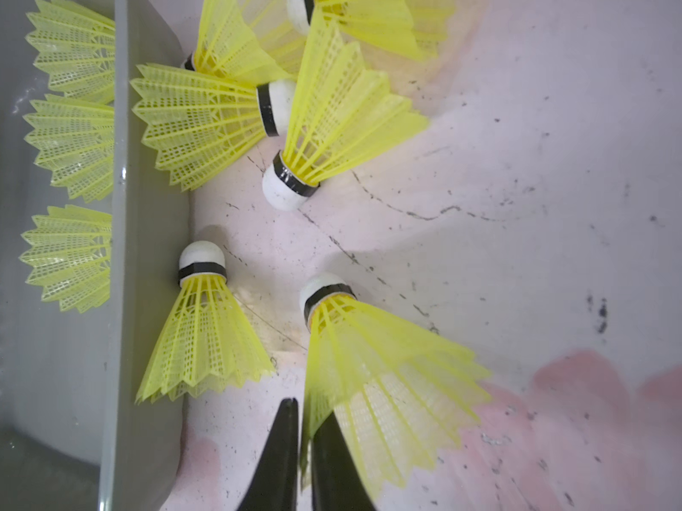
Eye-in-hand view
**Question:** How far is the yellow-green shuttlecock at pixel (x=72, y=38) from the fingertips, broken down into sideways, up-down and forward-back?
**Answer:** 14.3 centimetres left, 11.8 centimetres up and 14.8 centimetres forward in the gripper frame.

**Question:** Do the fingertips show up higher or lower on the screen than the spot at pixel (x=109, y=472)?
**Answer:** The fingertips are higher in the image.

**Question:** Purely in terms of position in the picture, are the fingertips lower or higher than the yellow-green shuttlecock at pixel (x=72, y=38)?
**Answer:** In the picture, the fingertips appear lower than the yellow-green shuttlecock at pixel (x=72, y=38).

